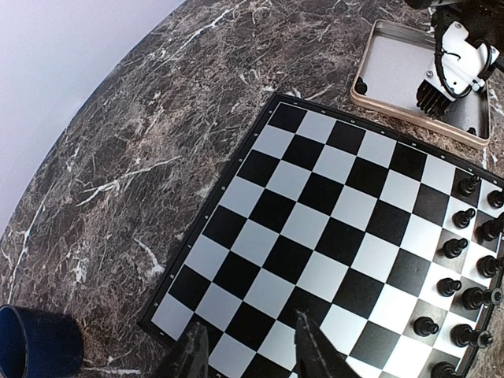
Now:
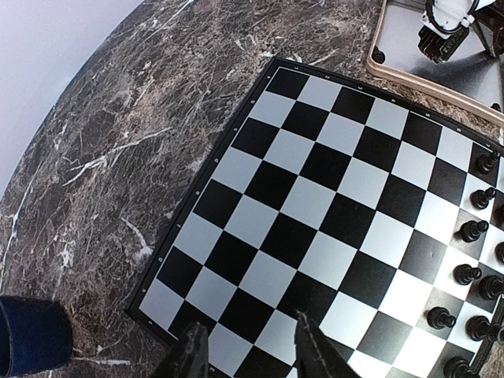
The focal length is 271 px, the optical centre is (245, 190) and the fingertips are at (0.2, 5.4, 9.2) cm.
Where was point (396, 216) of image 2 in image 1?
[384, 237]
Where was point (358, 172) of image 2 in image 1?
[350, 198]
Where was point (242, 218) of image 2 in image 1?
[247, 240]
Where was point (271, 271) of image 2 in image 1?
[272, 286]
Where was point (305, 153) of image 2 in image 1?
[302, 182]
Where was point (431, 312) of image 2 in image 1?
[416, 321]
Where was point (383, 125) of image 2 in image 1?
[372, 155]
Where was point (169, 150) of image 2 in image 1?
[179, 177]
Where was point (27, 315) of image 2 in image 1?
[42, 326]
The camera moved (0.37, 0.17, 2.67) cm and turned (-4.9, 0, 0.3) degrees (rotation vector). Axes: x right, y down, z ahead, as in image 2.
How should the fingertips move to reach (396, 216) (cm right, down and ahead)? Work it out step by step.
In image 1: (384, 237)
Lens distortion: too large to triangulate
Depth ≈ 17.3 cm
Right of the camera ≈ 10.9 cm
Down from the camera ≈ 1.9 cm
Offset = (right, down, depth) - fingertips = (10.9, 1.9, 17.3) - (0.2, 5.4, 9.2) = (10.7, -3.5, 8.1) cm
Would closing now pinch that exact spot? no
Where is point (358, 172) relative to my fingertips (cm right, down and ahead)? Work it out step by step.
In image 1: (350, 198)
Lens distortion: small
With the camera's turn undone = (350, 198) rotated by (4.9, 0, -0.3) degrees = (350, 174)
Parallax in x = 350 - 358 = -8 px, too small to triangulate
Depth ≈ 19.1 cm
Right of the camera ≈ 8.5 cm
Down from the camera ≈ -1.3 cm
Offset = (right, down, depth) - fingertips = (8.5, -1.3, 19.1) - (0.2, 5.4, 9.2) = (8.3, -6.7, 9.9) cm
Would closing now pinch that exact spot? no
